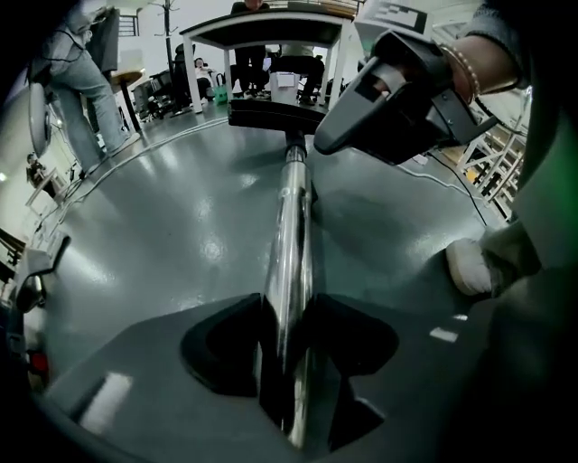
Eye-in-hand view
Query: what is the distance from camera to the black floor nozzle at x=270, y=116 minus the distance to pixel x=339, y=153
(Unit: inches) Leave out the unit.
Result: -3.9
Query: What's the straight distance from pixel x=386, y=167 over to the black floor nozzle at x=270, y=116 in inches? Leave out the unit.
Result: 11.2
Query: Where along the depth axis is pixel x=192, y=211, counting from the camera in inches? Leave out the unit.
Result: 6.2
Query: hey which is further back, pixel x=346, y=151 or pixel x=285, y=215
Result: pixel x=346, y=151
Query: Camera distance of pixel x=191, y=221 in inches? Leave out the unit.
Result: 5.9
